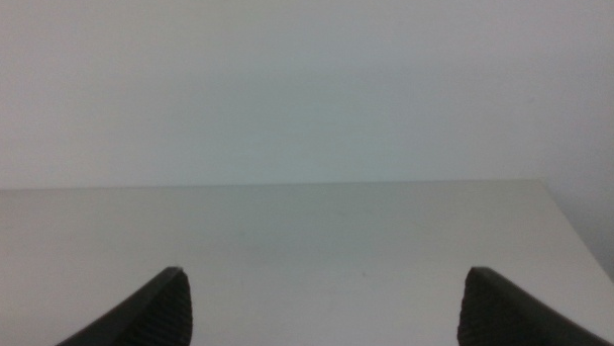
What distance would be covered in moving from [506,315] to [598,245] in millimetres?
693

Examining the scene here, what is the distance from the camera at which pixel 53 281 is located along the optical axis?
0.52 metres

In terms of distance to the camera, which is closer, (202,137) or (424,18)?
(424,18)

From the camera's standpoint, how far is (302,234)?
56.4cm

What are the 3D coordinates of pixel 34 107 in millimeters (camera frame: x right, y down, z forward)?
(-412, -99, 692)

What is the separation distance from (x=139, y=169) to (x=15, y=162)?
0.691 feet

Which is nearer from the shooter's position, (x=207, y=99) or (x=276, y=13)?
(x=276, y=13)

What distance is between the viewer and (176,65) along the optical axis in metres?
0.64

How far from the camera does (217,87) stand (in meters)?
0.64

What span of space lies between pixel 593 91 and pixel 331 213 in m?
0.36

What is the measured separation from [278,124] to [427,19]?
0.24 metres

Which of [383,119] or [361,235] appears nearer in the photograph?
[361,235]

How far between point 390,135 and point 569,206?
27.3 cm

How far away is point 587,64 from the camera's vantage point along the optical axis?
572 millimetres

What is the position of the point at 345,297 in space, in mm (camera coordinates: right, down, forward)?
(38, 122, 447)

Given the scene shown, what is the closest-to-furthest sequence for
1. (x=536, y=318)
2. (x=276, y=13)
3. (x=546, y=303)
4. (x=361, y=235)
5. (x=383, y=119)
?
(x=536, y=318) < (x=546, y=303) < (x=361, y=235) < (x=276, y=13) < (x=383, y=119)

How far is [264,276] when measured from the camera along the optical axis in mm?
491

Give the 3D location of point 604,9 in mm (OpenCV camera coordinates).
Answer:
(352, -193, 545)

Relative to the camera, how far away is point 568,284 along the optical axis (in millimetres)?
440

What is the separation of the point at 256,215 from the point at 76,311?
23.8cm

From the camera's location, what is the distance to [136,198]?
2.269 feet

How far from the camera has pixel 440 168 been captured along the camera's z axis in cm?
65.4

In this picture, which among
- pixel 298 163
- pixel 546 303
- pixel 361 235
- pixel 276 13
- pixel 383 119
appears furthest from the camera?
pixel 298 163
